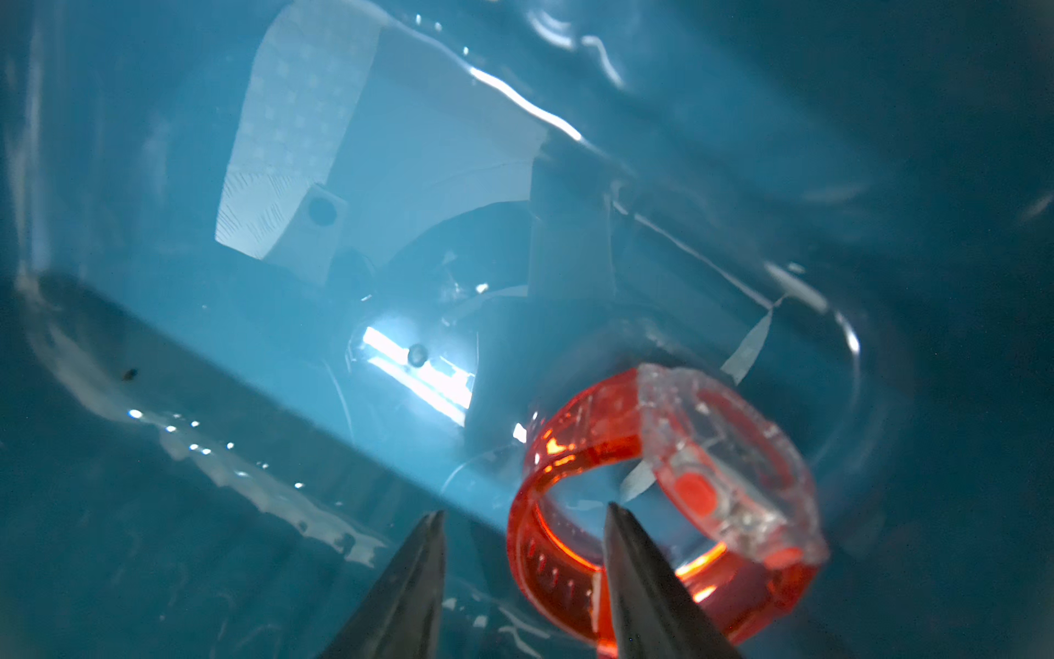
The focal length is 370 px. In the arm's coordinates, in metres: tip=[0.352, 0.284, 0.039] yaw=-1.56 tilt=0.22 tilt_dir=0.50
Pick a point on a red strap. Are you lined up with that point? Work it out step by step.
Red strap: pixel (548, 445)
Going straight down, the gripper lands at: (523, 534)
Offset right in the image ≈ 0.006 m
Offset up in the image ≈ 0.025 m
Image right, in the arm's axes = (cos(yaw), sin(yaw)) = (cos(-1.56), sin(-1.56)) = (0.011, -1.000)
Image up, in the arm's axes = (-sin(yaw), cos(yaw)) = (1.000, 0.011)
Move = offset right × image right + offset up × image up = 0.006 × (0.011, -1.000) + 0.025 × (1.000, 0.011) = (0.025, -0.006) m
Goal = tip + move = (0.352, 0.284) + (0.025, -0.006) = (0.377, 0.278) m
Distance to move = √(0.025² + (-0.006)²) = 0.026 m
Lined up (within 0.02 m)? 0.026 ≥ 0.02, so no
